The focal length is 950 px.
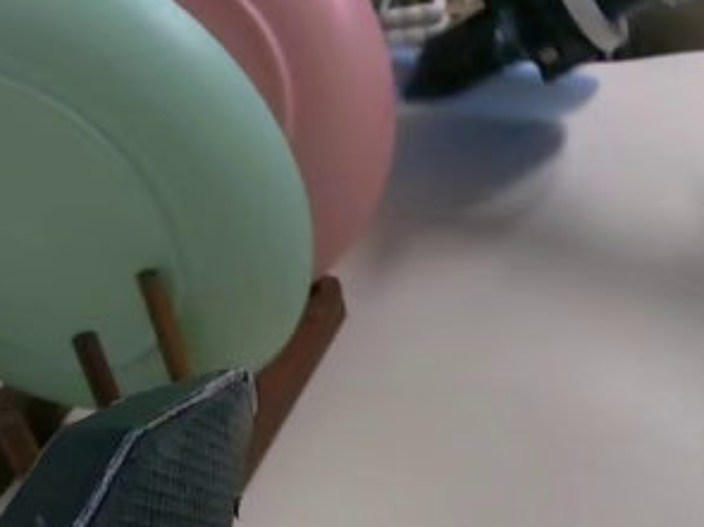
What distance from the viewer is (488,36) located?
1.735 feet

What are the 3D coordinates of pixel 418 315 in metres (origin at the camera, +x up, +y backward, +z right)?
(-0.025, -0.441, 0.032)

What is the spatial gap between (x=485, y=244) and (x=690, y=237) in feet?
0.34

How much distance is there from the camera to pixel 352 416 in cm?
38.6

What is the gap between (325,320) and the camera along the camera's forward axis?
43.2 centimetres

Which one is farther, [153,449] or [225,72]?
[225,72]

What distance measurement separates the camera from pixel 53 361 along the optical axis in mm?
367

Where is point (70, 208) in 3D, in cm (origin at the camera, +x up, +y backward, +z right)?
(1.8, -32.5, -9.0)

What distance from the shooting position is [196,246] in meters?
0.32

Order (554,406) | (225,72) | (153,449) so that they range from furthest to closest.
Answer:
(554,406) > (225,72) > (153,449)

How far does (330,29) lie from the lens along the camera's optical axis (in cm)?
39.7

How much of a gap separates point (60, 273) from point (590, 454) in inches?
7.82

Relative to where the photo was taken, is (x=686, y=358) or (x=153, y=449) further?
(x=686, y=358)

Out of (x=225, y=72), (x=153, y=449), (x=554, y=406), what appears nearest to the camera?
(x=153, y=449)

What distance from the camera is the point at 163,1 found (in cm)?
29.2

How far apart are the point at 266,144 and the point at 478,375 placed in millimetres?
145

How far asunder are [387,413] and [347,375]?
0.04 meters

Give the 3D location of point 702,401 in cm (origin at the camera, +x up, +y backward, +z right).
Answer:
(-5.4, -35.2, 13.7)

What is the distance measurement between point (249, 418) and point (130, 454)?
1.07 inches

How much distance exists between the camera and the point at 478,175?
1.823 ft

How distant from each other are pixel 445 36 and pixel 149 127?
11.89 inches

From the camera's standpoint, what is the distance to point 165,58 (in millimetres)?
289
